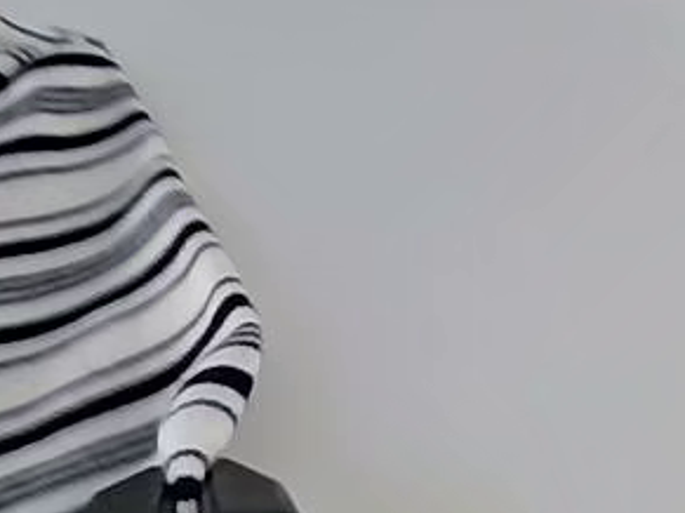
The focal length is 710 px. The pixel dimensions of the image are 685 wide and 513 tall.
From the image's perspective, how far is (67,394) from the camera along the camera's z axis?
0.351 ft

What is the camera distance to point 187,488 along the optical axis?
8.7 centimetres

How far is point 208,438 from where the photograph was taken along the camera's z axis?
9.8 centimetres

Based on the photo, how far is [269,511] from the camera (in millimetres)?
75

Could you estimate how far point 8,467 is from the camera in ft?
0.323

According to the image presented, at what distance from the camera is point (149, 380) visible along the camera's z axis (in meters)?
0.108

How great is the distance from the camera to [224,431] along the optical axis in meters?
0.100

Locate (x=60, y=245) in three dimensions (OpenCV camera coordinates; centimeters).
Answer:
(-5.0, -0.2, 12.4)

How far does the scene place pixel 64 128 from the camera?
0.140 meters

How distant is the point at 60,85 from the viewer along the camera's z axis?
14.6 centimetres
